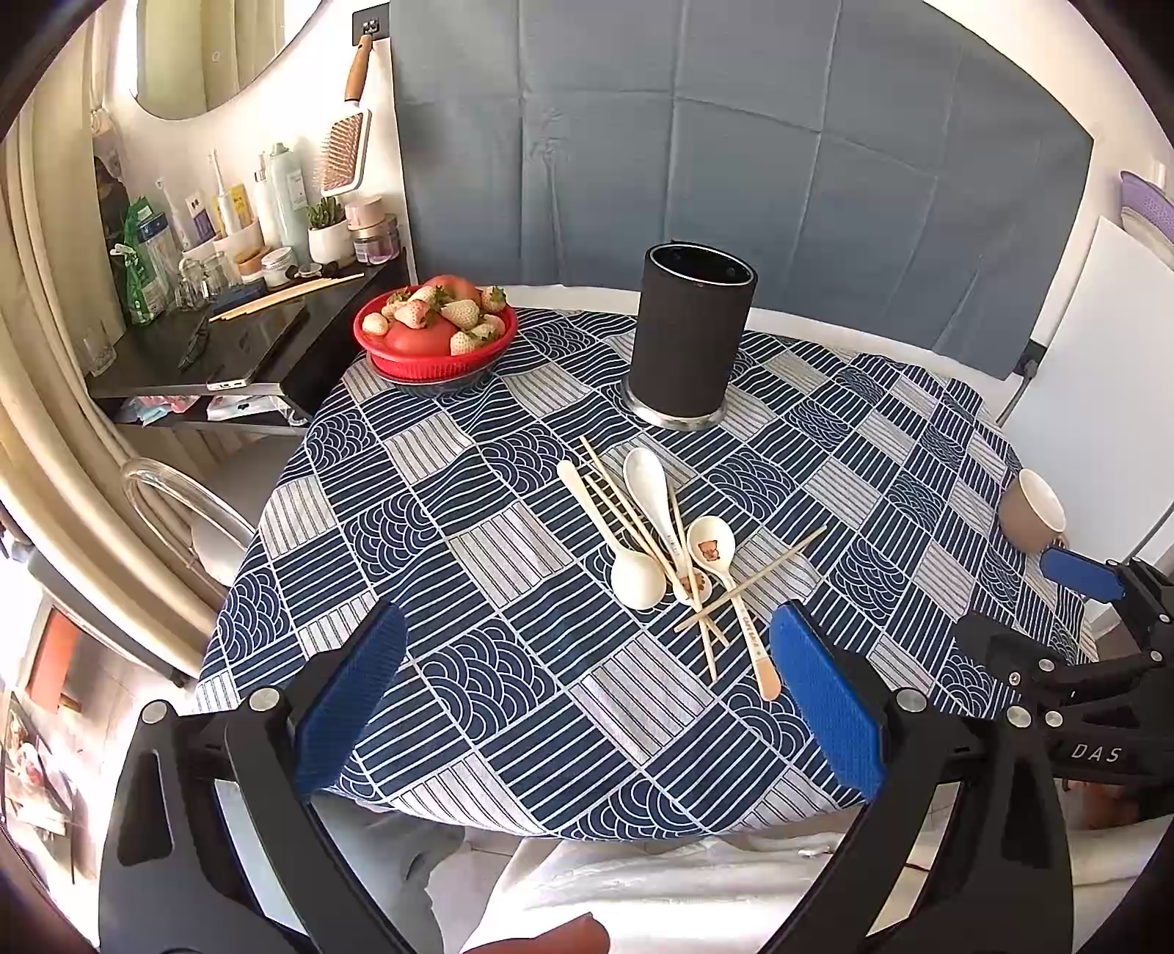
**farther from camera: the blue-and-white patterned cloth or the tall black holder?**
The tall black holder

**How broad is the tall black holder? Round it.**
Approximately 0.10 m

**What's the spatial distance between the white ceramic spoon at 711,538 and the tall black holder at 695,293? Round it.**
Approximately 0.20 m

